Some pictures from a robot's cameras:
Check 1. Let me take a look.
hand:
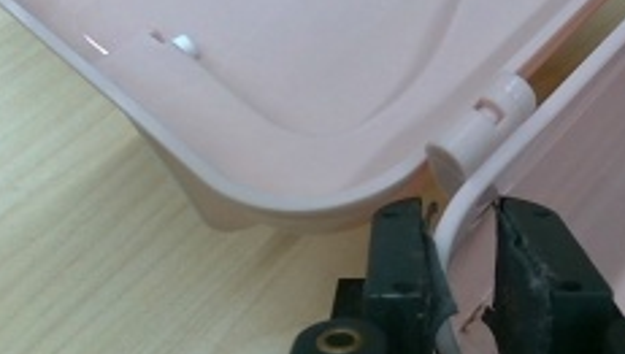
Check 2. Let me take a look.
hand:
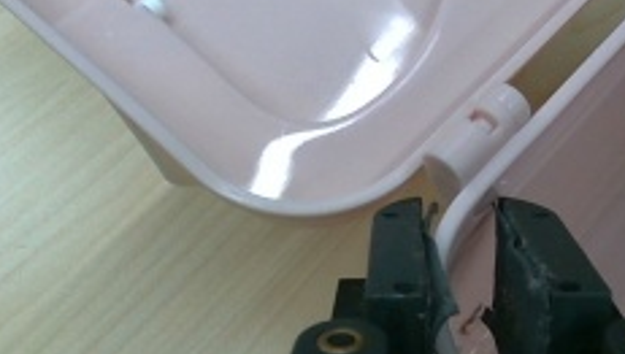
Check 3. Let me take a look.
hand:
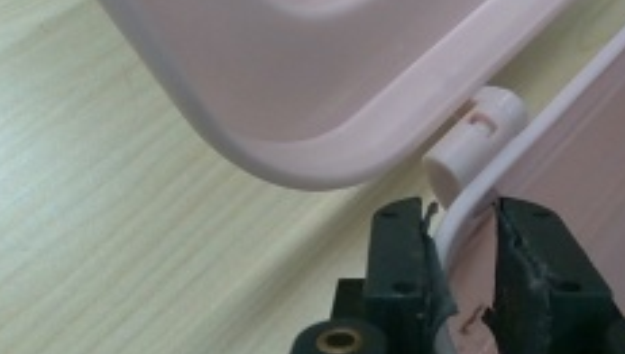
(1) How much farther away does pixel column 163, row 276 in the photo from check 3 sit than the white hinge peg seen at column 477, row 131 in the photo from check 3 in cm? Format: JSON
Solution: {"value_cm": 12.2}
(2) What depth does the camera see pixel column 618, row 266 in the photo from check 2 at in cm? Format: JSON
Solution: {"value_cm": 20.5}
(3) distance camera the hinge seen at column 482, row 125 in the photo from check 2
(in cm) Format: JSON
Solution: {"value_cm": 9.6}
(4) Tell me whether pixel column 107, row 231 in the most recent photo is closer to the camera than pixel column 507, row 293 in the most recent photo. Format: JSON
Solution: {"value": false}
